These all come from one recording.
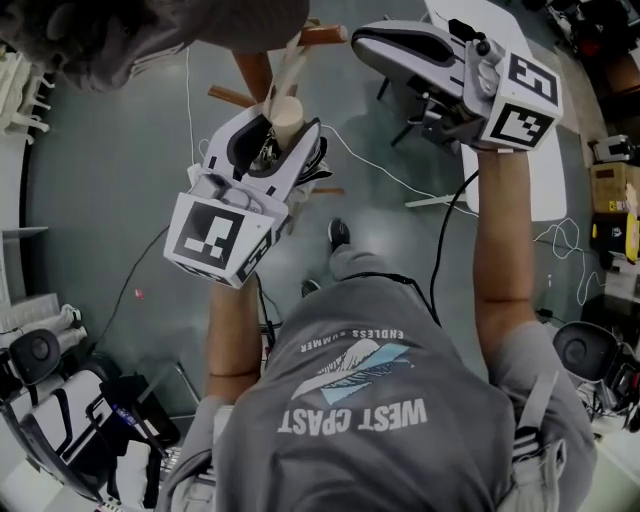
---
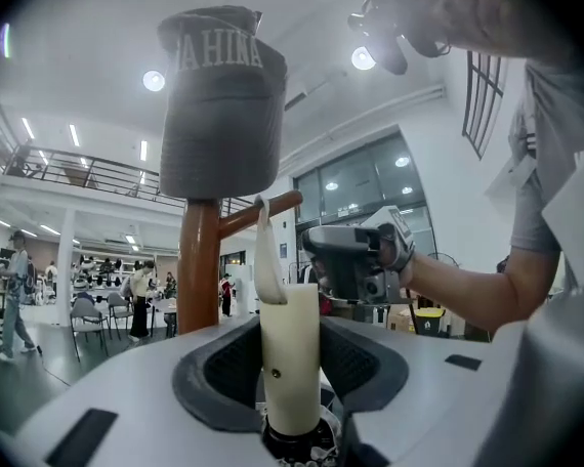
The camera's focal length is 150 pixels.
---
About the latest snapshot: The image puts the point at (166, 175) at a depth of 0.09 m.
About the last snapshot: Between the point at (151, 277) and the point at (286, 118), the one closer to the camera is the point at (151, 277).
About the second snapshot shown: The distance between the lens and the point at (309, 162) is 4.33 m.
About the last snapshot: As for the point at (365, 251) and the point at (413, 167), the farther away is the point at (413, 167).
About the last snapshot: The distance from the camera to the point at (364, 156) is 3.66 m.
